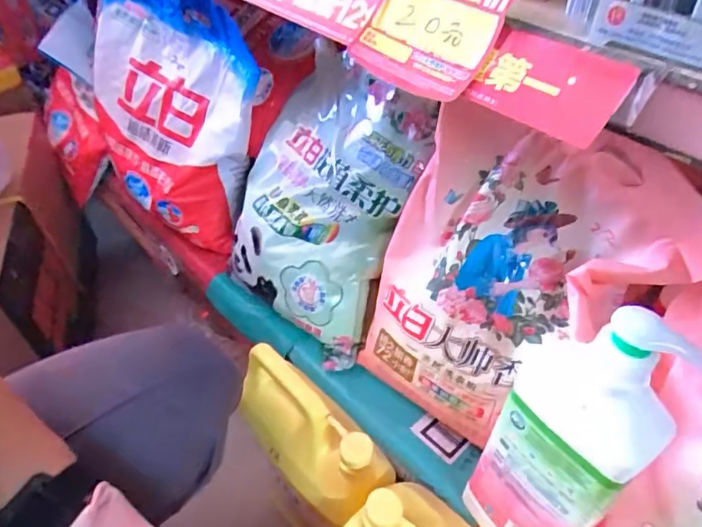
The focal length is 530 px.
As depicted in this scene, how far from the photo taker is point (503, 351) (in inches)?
18.32

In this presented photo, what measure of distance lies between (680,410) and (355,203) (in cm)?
33.5

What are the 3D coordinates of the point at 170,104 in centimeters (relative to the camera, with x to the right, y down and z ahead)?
(-24.0, -21.0, 69.9)

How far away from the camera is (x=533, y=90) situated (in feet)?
0.937

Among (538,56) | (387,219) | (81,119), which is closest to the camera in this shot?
(538,56)

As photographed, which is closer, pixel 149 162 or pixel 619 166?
pixel 619 166

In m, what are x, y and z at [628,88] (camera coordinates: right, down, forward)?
(0.134, -0.084, 0.254)

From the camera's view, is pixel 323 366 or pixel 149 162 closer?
pixel 323 366

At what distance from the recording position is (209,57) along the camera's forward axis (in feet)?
2.153

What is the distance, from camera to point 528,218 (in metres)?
0.474

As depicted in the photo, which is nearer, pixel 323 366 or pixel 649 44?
pixel 649 44

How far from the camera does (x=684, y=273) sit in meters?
0.405

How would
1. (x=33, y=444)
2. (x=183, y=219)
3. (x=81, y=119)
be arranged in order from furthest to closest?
(x=81, y=119) → (x=183, y=219) → (x=33, y=444)

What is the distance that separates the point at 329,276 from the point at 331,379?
0.115 m

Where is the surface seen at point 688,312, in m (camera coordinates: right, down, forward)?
(0.263, 0.038, 0.412)

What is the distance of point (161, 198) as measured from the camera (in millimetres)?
698

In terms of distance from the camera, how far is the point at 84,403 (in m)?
0.417

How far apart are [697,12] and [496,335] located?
0.959ft

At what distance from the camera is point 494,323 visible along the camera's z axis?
1.560ft

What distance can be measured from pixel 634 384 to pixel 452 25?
24.1 cm

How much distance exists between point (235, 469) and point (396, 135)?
44.0 centimetres

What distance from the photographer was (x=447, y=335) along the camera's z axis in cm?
47.7

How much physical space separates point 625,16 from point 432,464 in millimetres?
416
